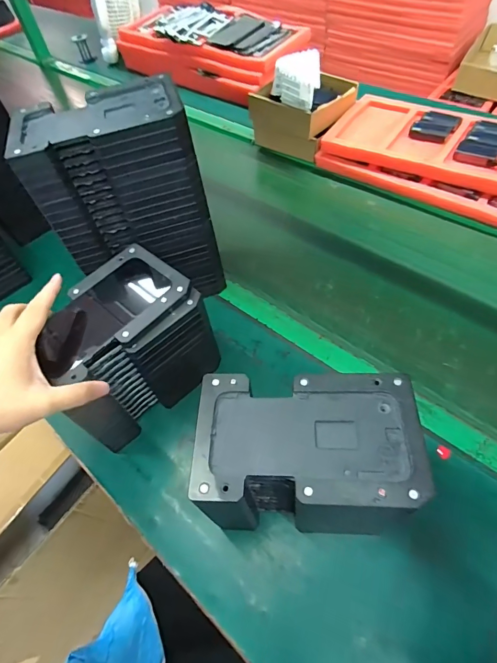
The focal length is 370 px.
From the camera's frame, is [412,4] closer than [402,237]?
No

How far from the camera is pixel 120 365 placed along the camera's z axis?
0.42 meters

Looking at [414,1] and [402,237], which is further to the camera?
[414,1]

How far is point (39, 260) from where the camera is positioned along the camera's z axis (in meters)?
0.76

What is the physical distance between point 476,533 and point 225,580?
273 mm

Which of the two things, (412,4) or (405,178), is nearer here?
(405,178)

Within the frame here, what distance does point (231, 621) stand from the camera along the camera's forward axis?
371 mm

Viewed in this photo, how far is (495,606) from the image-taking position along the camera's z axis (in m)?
0.36

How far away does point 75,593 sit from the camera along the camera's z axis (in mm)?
631

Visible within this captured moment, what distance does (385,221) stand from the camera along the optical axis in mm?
681

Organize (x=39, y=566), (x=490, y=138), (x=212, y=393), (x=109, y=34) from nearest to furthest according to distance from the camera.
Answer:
(x=212, y=393)
(x=39, y=566)
(x=490, y=138)
(x=109, y=34)

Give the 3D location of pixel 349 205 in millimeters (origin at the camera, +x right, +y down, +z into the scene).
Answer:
(198, -246, 730)

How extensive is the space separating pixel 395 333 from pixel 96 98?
499 mm

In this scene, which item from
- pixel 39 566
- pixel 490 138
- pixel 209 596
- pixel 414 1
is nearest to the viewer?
pixel 209 596

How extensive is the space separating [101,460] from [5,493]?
0.43m

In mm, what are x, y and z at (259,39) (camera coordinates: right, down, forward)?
(28, -757, 968)

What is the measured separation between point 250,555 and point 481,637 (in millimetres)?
231

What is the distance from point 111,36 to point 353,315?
4.269 ft

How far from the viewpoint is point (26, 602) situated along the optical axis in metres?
0.58

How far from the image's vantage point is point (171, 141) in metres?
0.41

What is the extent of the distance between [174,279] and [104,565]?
544 millimetres

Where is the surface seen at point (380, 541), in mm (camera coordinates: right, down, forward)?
(146, 233, 414)

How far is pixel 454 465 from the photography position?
43.2cm
